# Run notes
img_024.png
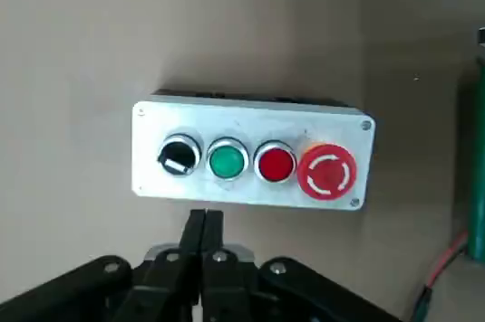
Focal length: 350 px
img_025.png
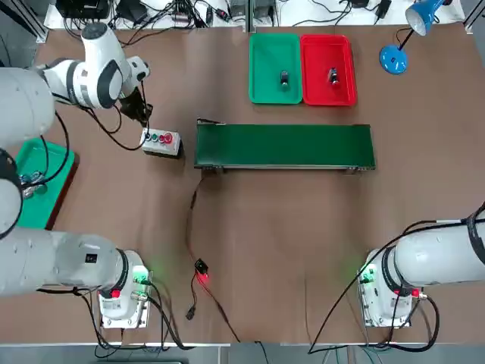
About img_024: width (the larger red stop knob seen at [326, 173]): 39 millimeters.
